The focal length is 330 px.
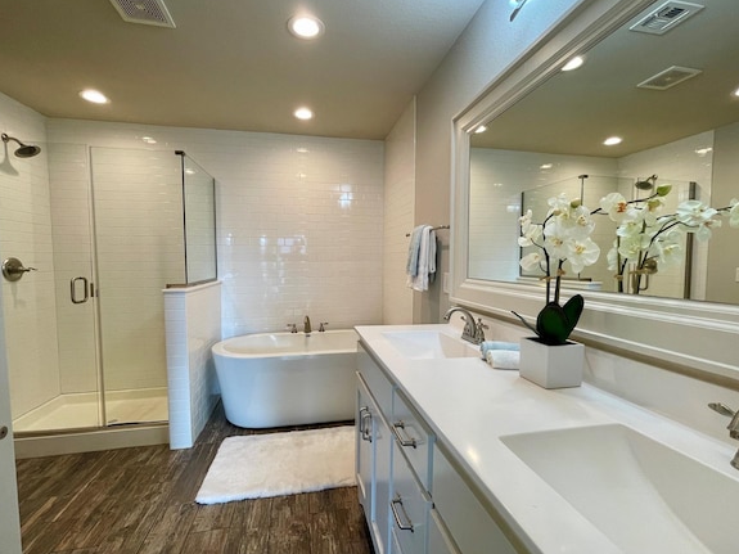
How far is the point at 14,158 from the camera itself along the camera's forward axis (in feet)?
8.48

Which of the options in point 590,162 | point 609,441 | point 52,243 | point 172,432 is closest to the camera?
point 609,441

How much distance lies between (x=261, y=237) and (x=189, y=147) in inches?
40.6

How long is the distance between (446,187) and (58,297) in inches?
132

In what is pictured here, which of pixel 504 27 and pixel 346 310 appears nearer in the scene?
pixel 504 27

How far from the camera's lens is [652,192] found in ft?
2.88

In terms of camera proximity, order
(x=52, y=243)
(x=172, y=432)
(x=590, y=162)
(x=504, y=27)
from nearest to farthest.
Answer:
(x=590, y=162) → (x=504, y=27) → (x=172, y=432) → (x=52, y=243)

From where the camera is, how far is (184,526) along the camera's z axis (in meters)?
1.63

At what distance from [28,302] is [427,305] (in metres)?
3.15

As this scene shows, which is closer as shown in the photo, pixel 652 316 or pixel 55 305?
pixel 652 316

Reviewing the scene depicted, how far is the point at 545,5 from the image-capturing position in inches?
46.0

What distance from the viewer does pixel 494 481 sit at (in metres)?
0.54

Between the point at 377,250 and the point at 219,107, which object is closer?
the point at 219,107

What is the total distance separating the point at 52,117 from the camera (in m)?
2.87

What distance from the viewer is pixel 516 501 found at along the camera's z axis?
492 millimetres

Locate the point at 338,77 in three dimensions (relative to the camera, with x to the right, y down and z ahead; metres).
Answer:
(-0.20, -1.32, 2.20)

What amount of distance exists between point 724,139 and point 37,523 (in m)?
3.01

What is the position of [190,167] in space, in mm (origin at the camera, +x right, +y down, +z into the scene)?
(-1510, -924, 2824)

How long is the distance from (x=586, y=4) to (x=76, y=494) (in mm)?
3177

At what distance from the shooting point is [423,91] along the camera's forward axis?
7.52 ft

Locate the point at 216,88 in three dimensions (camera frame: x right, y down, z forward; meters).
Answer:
(-1.08, -1.34, 2.36)

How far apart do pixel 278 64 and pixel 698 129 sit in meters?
2.10

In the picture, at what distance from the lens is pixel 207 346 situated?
2.78 m
